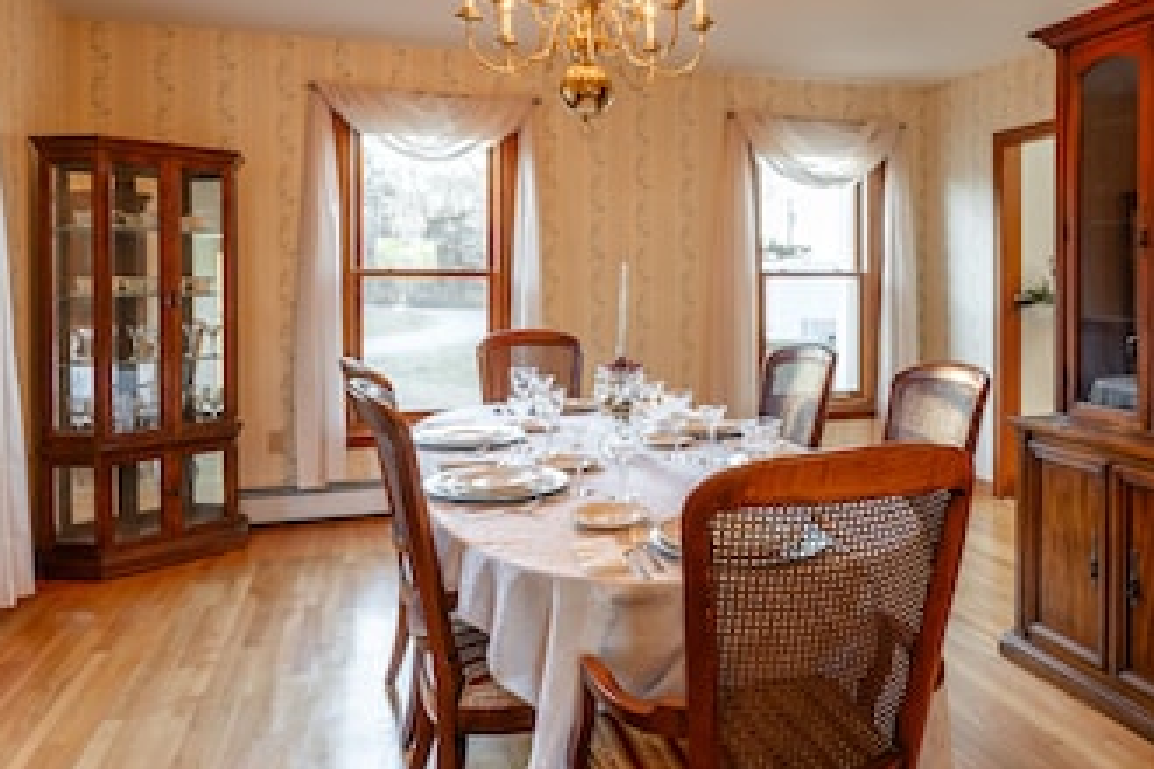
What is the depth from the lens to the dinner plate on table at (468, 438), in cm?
293.9
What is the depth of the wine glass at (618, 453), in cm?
274.8
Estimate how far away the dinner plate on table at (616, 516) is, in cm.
207.2
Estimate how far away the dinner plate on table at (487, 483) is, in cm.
230.1
